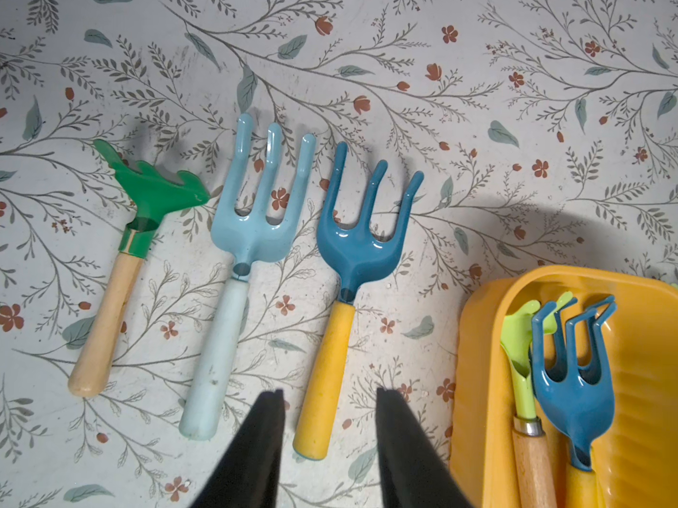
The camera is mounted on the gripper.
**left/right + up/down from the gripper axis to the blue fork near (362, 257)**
It's 3 centimetres right and 5 centimetres down in the gripper's frame.

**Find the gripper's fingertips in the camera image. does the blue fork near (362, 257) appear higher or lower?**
The blue fork near (362, 257) is higher in the camera image.

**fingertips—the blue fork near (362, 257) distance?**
Around 16 centimetres, I'd say.

